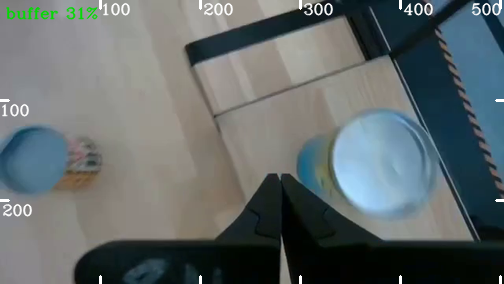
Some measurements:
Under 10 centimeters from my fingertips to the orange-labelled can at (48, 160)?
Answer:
no
